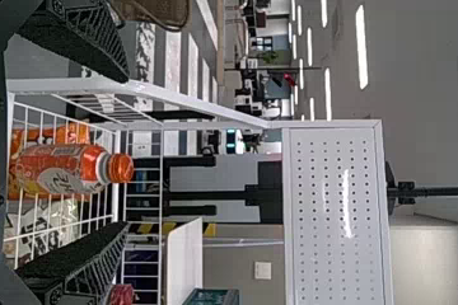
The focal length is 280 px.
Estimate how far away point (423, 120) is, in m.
2.576
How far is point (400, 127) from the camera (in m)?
2.970
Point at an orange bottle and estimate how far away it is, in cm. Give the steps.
Position in the image: (60, 168)
Edge pixels: (70, 143), (72, 193)
Size in the image = sqrt((72 - 70)^2 + (193 - 143)^2) = 50 px
Physical size ≈ 6.2 cm
Depth = focal length * physical size / size in the image = 280 * 6.2 / 50 = 34.7 cm
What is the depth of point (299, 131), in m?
0.539
